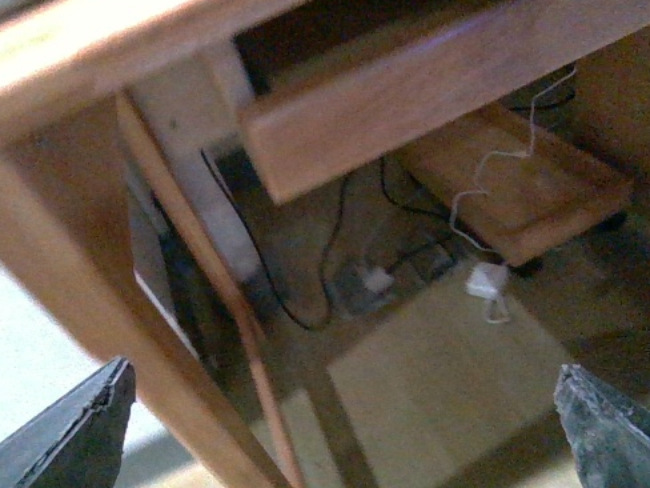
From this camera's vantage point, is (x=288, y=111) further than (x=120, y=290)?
No

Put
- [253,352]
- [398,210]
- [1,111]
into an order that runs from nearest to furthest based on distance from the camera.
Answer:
[1,111] < [253,352] < [398,210]

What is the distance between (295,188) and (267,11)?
0.087m

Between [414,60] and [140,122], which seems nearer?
[414,60]

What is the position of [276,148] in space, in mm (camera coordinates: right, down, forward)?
(-23, -44, 248)

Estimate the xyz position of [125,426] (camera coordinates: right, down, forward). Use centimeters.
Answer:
(-3.6, 3.3, 9.3)

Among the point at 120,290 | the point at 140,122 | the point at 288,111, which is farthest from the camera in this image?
the point at 140,122

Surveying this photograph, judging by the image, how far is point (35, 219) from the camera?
0.237 metres

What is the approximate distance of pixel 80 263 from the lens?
261 millimetres

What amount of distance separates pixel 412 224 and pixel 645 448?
43.02 inches

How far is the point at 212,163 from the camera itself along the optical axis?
855 millimetres

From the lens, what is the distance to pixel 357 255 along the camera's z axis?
3.733 ft

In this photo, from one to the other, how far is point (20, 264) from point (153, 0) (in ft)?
0.451

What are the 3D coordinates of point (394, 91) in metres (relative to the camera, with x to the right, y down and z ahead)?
(0.032, -0.071, 0.253)

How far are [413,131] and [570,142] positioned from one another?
0.988 metres

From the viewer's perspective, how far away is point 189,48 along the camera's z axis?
0.198m

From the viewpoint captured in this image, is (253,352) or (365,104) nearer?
(365,104)

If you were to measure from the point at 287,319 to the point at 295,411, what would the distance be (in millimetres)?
210

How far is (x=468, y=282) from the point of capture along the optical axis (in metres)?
1.002

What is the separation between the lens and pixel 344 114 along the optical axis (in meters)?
0.250

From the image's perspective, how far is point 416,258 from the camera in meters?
1.084

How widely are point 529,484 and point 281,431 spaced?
349mm

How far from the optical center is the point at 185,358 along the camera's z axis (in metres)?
0.362
